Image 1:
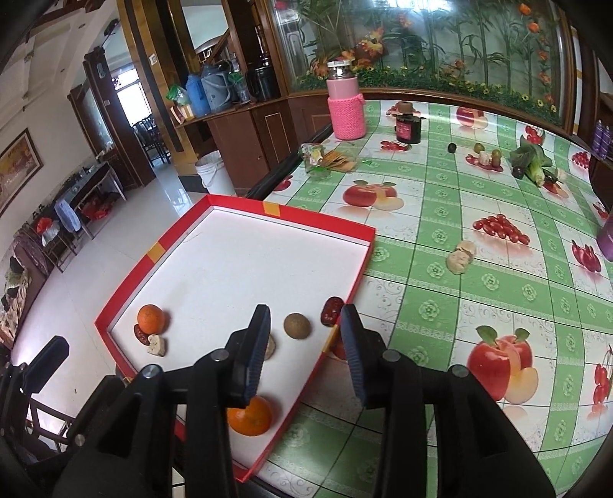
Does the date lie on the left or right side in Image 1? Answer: left
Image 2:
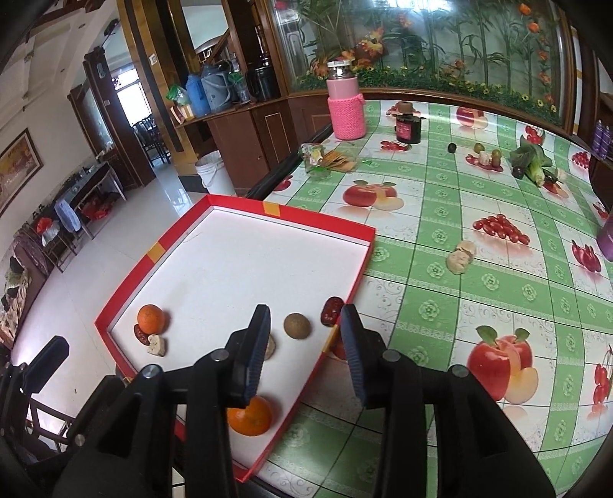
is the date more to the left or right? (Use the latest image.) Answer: left
